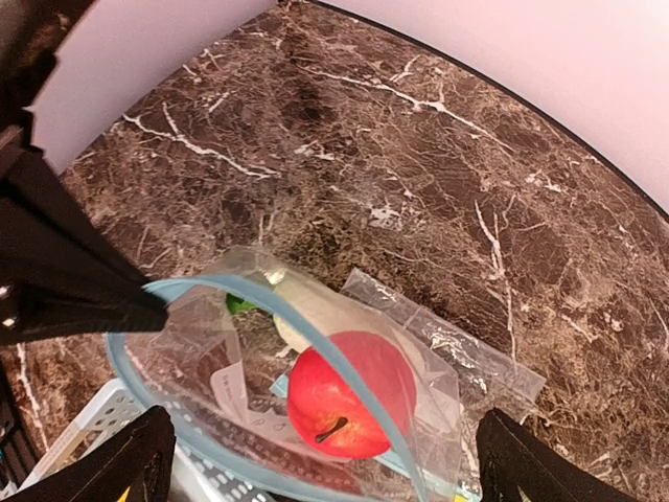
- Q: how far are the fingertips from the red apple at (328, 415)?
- 9.8 cm.
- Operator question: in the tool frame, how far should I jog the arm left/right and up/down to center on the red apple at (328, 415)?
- Right by 0.2 cm / down by 7.3 cm.
